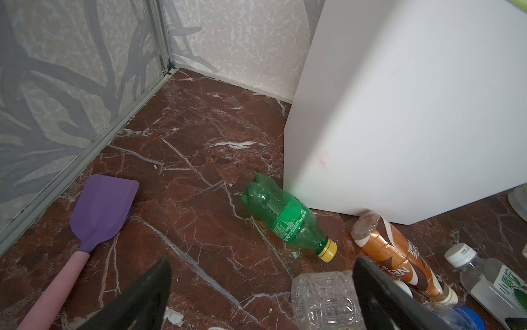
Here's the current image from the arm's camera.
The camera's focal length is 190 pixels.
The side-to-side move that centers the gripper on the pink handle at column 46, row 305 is 9.1 in to the left.
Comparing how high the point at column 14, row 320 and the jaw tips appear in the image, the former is lower.
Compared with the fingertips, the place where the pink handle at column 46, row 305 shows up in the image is lower.
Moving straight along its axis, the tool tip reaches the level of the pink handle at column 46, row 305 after 2.2 in.
